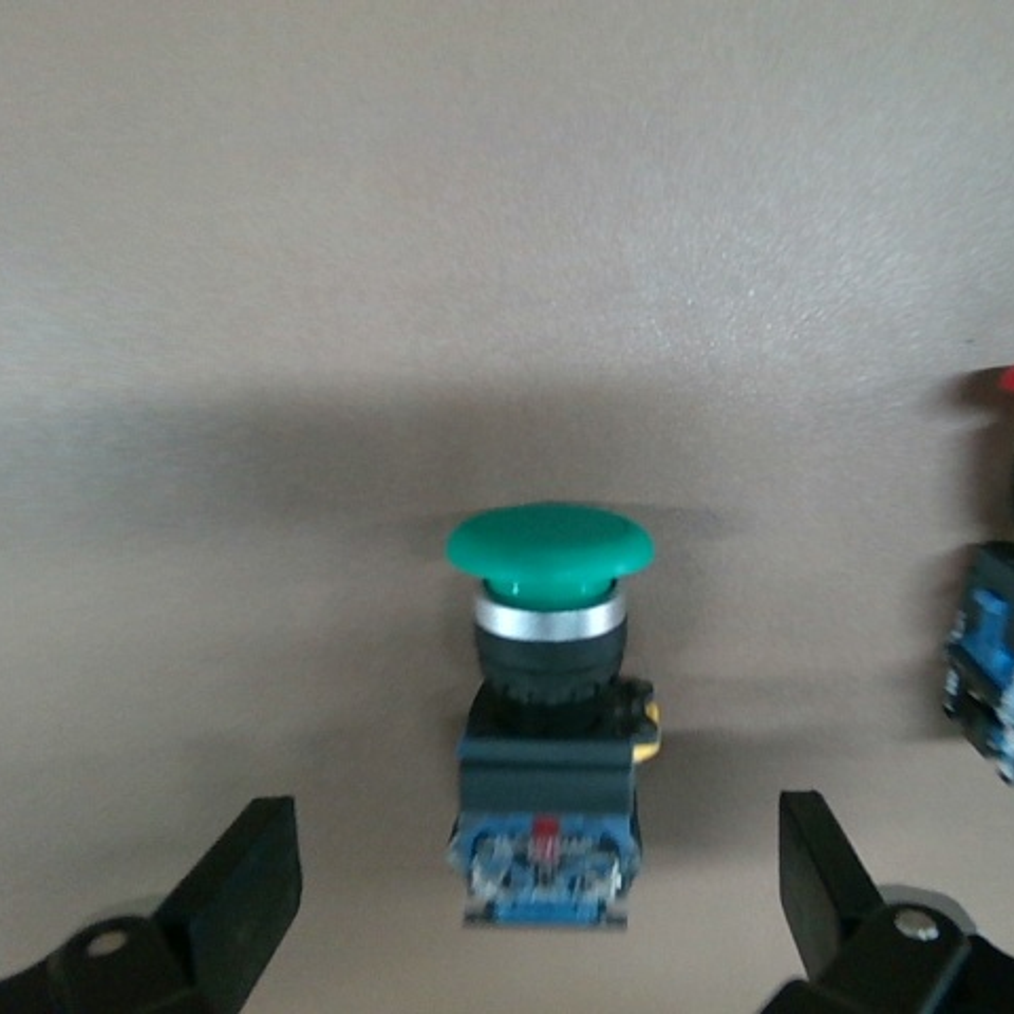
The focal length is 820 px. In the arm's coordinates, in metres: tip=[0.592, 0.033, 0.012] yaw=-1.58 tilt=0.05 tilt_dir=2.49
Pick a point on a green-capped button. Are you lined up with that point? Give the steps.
Green-capped button: at (548, 558)
Spot straight below the gripper: (538, 807)
Error right in the image: about 0.005 m
Error up in the image: about 0.054 m
Image right, in the arm's axes = (cos(yaw), sin(yaw)) = (cos(-1.58), sin(-1.58)) = (-0.009, -1.000)
Image up, in the arm's axes = (-sin(yaw), cos(yaw)) = (1.000, -0.009)
Move = error right * image right + error up * image up = 0.005 * (-0.009, -1.000) + 0.054 * (1.000, -0.009) = (0.054, -0.005) m
Target = tip + move = (0.592, 0.033) + (0.054, -0.005) = (0.646, 0.028) m
Distance to move = sqrt(0.054^2 + (-0.005)^2) = 0.054 m
Lined up (within 0.02 m)? 0.054 >= 0.02, so no
